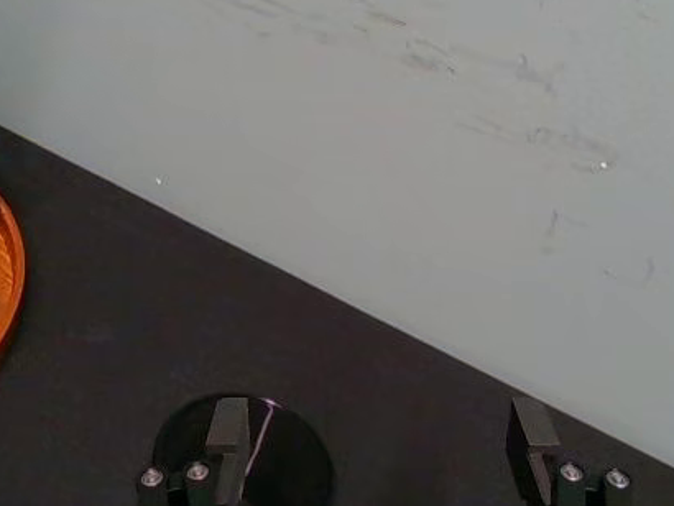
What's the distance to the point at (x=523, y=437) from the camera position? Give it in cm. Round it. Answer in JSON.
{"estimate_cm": 16}

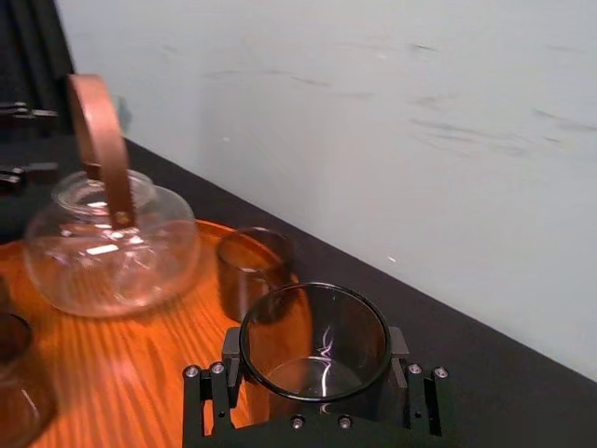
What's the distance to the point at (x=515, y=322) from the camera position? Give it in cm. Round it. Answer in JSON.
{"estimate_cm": 33}

